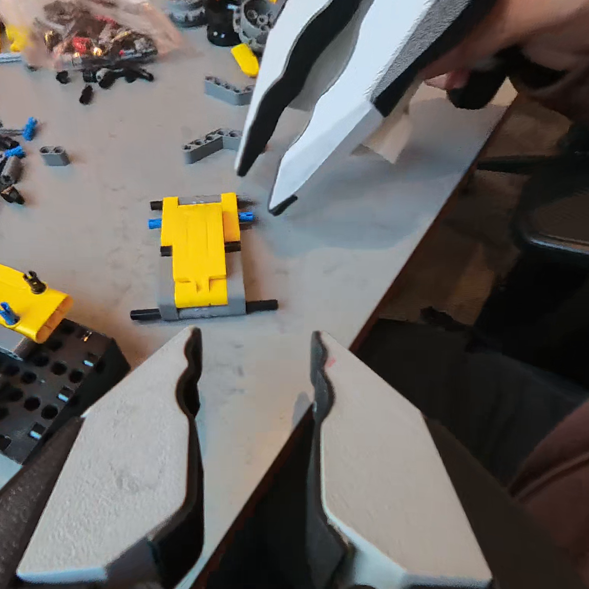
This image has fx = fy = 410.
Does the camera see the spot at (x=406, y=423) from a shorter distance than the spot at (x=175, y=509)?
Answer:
No
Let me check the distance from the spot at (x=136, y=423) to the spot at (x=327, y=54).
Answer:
~21.0 centimeters
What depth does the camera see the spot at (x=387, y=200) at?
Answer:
~25.4 centimeters
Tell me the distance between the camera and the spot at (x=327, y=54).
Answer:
~23.1 centimeters
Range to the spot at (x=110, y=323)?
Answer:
~19.2 centimeters
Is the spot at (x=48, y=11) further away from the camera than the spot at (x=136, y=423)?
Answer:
Yes
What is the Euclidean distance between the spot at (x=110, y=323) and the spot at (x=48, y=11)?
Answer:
~27.6 centimeters
